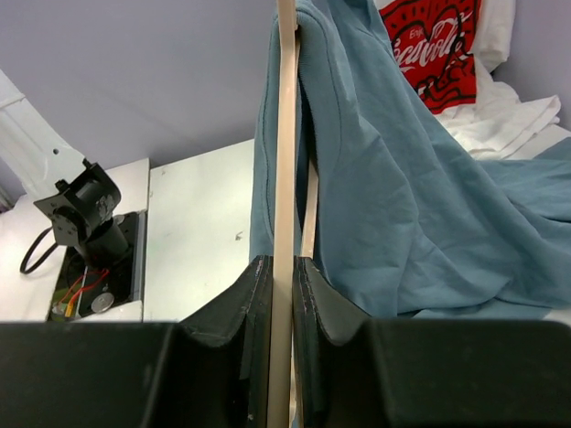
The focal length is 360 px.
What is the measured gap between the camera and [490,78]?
677mm

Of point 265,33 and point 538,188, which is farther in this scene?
point 265,33

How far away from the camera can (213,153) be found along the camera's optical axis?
2.415 feet

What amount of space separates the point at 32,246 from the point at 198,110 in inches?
15.07

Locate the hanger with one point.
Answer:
(285, 133)

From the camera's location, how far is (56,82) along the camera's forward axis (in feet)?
2.06

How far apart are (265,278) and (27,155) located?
39.9 centimetres

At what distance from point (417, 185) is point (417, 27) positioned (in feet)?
1.28

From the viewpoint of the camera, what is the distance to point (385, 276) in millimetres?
332

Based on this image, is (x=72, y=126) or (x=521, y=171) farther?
(x=72, y=126)

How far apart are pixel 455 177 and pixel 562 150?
9.04 inches

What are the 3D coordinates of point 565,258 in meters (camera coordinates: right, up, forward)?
(0.287, -0.046, 0.368)

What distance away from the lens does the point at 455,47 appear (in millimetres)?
680

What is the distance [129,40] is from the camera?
2.032 feet

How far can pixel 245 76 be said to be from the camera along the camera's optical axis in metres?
0.71

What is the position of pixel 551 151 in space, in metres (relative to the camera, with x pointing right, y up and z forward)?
(0.378, 0.089, 0.510)

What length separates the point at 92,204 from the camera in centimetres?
44.0

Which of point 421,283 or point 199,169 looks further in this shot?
point 199,169
